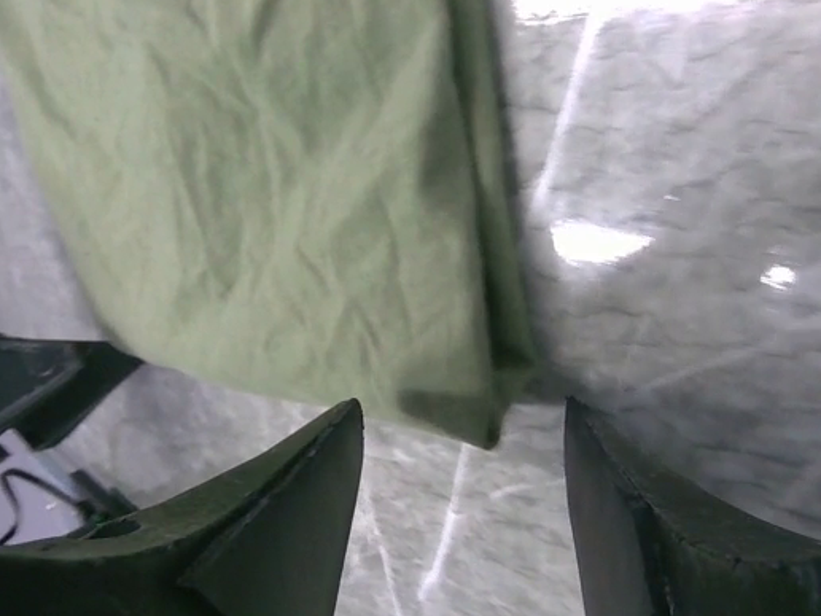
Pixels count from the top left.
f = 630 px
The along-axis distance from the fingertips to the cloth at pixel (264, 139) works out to 7.8 centimeters.
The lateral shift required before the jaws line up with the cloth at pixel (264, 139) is 5.9 centimeters to the left.
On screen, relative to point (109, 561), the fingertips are higher.
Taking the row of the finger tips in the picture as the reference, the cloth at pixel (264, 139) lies above it.
